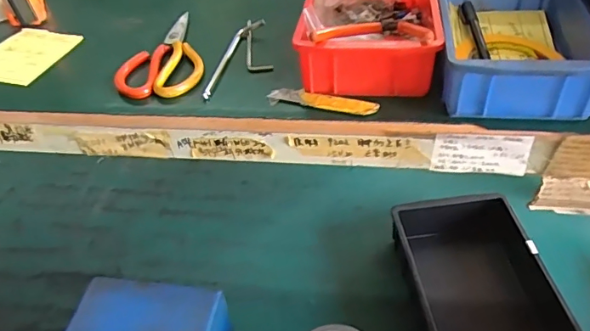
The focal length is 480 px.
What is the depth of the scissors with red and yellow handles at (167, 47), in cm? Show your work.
Edges: (113, 83), (188, 20)
Real span across the line of sight ≈ 11.0 cm
Span in pixels = √((188 - 113)² + (83 - 20)²) = 98 px
Distance = focal length · real span / span in pixels = 480 · 11.0 / 98 = 53.9 cm
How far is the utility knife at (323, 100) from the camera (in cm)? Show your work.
Edges: (268, 94), (379, 108)
Real span across the line of sight ≈ 10.7 cm
Span in pixels = √((379 - 268)² + (108 - 94)²) = 112 px
Distance = focal length · real span / span in pixels = 480 · 10.7 / 112 = 45.9 cm
